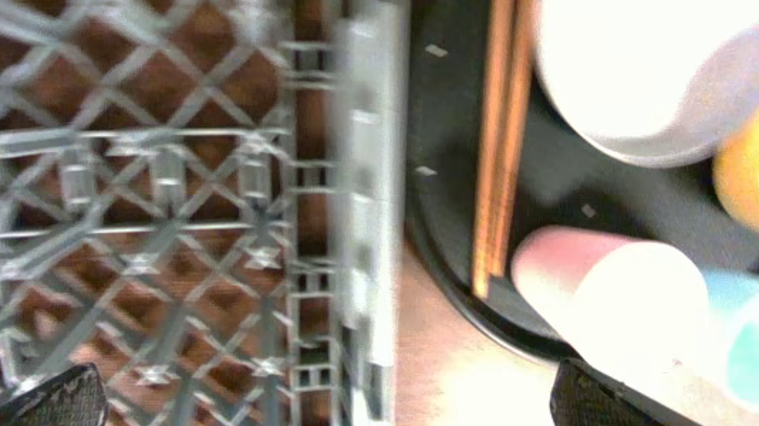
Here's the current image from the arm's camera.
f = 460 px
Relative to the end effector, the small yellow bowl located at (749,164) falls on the right.
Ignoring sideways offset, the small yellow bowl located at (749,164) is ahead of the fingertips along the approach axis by 8in.
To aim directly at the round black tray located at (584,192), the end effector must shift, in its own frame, down.
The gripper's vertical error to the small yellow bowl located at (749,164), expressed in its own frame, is 1in down.
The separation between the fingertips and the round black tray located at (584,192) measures 11in.
